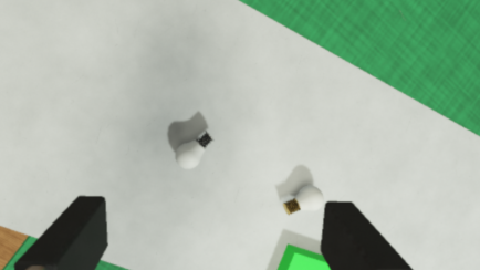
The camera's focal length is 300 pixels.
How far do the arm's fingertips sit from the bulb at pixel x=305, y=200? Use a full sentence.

The distance from the fingertips to the bulb at pixel x=305, y=200 is 9.2 inches.

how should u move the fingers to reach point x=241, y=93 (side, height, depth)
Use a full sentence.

The fingertips will meet point x=241, y=93 after a gripper-frame move of 1.1 inches right, 0.5 inches up and 8.5 inches forward.

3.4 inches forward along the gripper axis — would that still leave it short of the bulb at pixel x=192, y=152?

Yes.

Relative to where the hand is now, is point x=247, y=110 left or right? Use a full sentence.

To reach point x=247, y=110, the hand has to go right.

